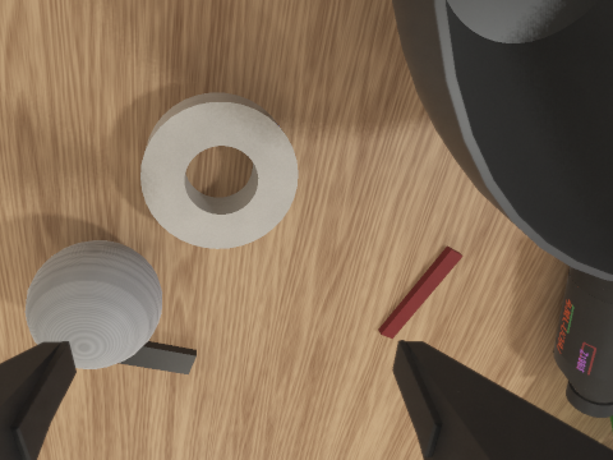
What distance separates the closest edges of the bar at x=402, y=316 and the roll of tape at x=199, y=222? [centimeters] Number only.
10.6
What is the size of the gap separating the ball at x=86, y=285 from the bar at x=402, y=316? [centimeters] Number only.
13.9
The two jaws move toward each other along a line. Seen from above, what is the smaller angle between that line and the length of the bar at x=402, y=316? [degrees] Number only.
60
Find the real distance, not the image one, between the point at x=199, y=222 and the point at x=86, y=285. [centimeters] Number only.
5.4
